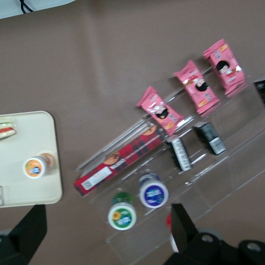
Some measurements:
Q: the depth at the tray at pixel (11, 165)?
A: It's roughly 59.4 cm from the lens.
Q: the depth at the surface at (95, 199)?
A: It's roughly 60.0 cm from the lens.
Q: the depth at the surface at (193, 254)?
A: It's roughly 8.4 cm from the lens.
Q: the depth at the surface at (144, 187)?
A: It's roughly 43.3 cm from the lens.
